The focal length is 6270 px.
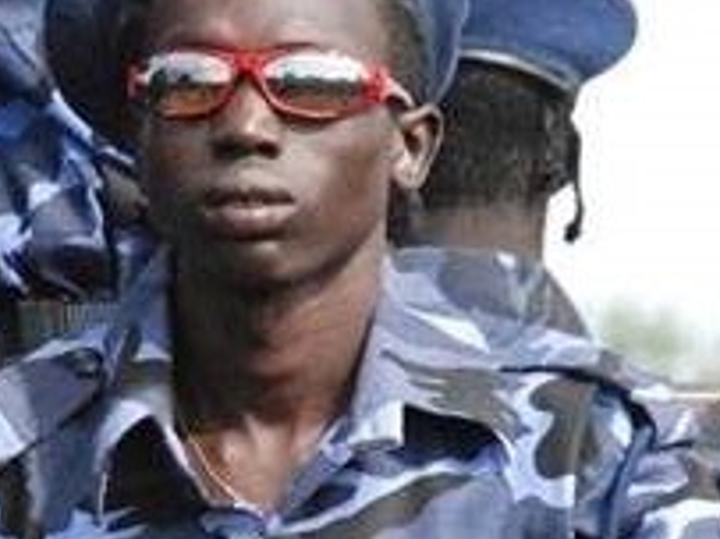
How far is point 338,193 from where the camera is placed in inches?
244

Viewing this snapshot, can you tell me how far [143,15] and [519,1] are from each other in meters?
1.82

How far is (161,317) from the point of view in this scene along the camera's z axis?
633cm

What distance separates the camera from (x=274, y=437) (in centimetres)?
628

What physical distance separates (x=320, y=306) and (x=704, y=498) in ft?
1.43

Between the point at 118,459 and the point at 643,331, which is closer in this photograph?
the point at 118,459

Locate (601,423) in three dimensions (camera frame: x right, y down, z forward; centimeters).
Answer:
(24, 15, 620)

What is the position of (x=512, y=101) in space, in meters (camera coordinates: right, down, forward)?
(0.20, -0.22, 8.04)

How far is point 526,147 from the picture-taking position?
804cm

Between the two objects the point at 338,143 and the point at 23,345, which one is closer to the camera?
the point at 338,143

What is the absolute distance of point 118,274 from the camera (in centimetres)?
753

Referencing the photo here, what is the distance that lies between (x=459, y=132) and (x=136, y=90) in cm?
179

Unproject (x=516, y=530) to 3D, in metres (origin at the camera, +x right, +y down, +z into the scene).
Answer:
(0.15, 0.26, 6.15)

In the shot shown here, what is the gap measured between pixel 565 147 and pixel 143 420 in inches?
78.9

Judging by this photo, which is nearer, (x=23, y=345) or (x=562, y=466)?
(x=562, y=466)

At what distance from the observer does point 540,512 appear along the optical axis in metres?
6.15

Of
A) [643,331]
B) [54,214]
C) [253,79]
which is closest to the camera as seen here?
[253,79]

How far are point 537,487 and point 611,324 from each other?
22816mm

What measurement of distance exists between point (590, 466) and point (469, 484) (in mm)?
120

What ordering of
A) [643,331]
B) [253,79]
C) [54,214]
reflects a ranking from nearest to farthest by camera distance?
[253,79], [54,214], [643,331]

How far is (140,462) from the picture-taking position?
6.26 metres

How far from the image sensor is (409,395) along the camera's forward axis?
20.4ft

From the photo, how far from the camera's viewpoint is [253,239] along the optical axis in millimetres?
6153
